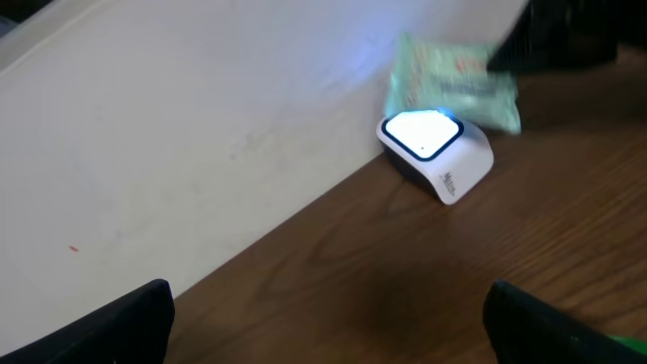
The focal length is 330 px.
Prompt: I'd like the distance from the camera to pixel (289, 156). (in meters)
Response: Around 0.470 m.

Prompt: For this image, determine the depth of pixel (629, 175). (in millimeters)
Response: Somewhere near 331 mm.

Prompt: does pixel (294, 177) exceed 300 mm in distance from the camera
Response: Yep

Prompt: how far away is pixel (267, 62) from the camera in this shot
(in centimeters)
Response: I'd say 39.3 cm.

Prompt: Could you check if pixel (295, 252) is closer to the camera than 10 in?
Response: Nope

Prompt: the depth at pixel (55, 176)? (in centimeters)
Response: I'd say 37.4 cm.

